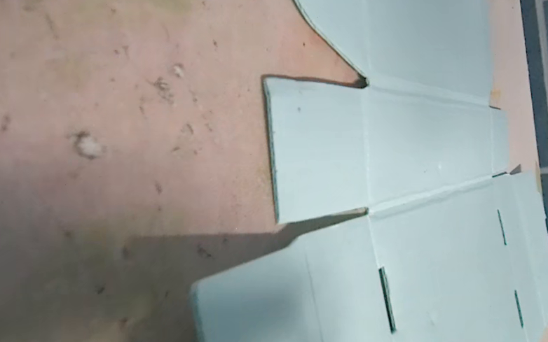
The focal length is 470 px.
**how far is the surface at (302, 339) from the surface at (44, 119) in real life
Report lengths in centimeters. Digits only.**
7.3

**Please compare the surface at (8, 26) and the surface at (418, 321) and say which is nearer to the camera.**
surface at (8, 26)

**How far into the scene is the surface at (26, 329), counting from the camera in centimeters? Digits only.**
7.8

**What depth does the camera see the surface at (302, 339) at in centimeters? Digits only.**
11.7

**In this picture, how far from the camera is the surface at (345, 5) in centimeters? Digits only.**
15.4

**Distance between the surface at (26, 329) and the surface at (345, 5) please
Report lengths in centimeters. Digits only.**
12.2

**distance camera the surface at (44, 119)
Report lengths in centimeters. Digits only.**
8.3

**Give me the range from the camera to the surface at (85, 161). Report lengths in centimeters. Digits only.**
8.7

